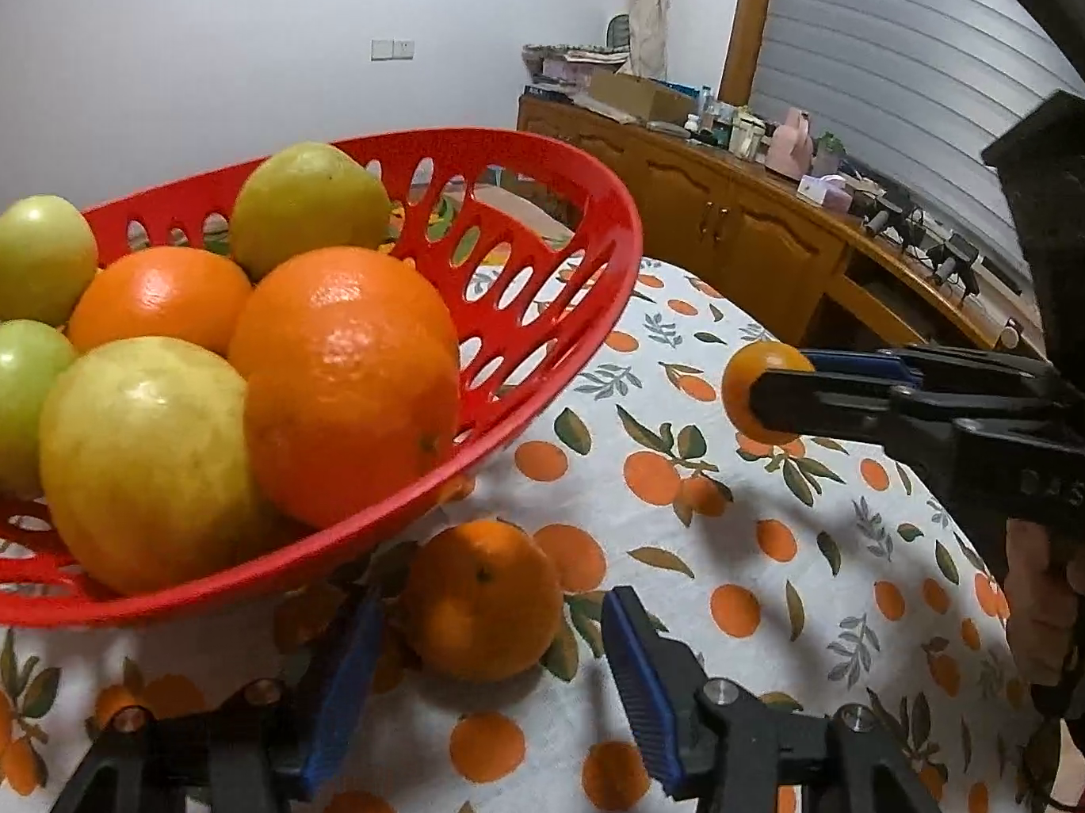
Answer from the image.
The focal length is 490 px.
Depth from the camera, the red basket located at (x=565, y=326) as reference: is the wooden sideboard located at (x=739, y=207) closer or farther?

farther

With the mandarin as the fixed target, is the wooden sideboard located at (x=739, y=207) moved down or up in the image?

down

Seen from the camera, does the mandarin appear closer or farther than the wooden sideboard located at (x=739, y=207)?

closer

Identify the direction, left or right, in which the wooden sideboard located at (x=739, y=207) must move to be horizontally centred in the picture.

left

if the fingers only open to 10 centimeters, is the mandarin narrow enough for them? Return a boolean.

true

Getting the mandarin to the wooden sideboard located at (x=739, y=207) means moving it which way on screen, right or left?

right

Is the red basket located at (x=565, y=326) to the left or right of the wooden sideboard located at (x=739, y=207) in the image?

left

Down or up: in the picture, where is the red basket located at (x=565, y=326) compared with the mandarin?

up

